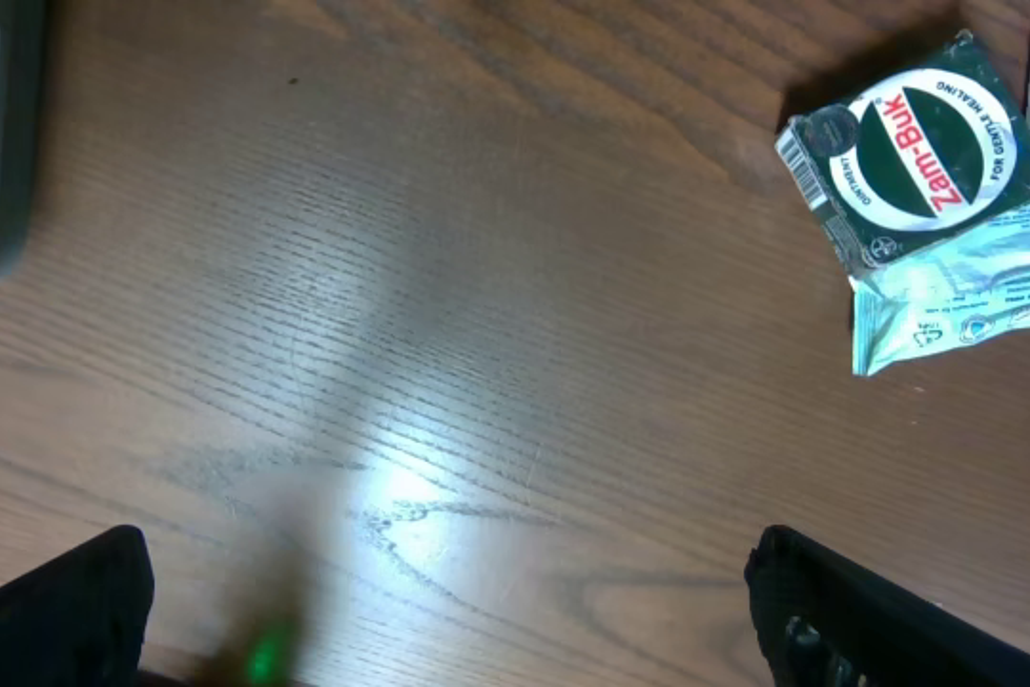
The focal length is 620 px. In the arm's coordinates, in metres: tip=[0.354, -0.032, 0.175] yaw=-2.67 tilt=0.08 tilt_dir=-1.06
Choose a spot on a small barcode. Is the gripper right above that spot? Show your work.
Small barcode: at (796, 161)
Spot straight below the gripper: (443, 266)
Error right in the image ≈ 0.131 m
Error up in the image ≈ 0.049 m
Image right, in the arm's axes = (cos(yaw), sin(yaw)) = (cos(-2.67), sin(-2.67)) = (-0.891, -0.454)
Image up, in the arm's axes = (-sin(yaw), cos(yaw)) = (0.454, -0.891)
Move = error right · image right + error up · image up = 0.131 · (-0.891, -0.454) + 0.049 · (0.454, -0.891) = (-0.094, -0.103) m
Goal = tip + move = (0.354, -0.032) + (-0.094, -0.103) = (0.260, -0.135) m
Length of the move = √((-0.094)² + (-0.103)²) = 0.139 m
Lined up (within 0.02 m)? 0.139 ≥ 0.02, so no
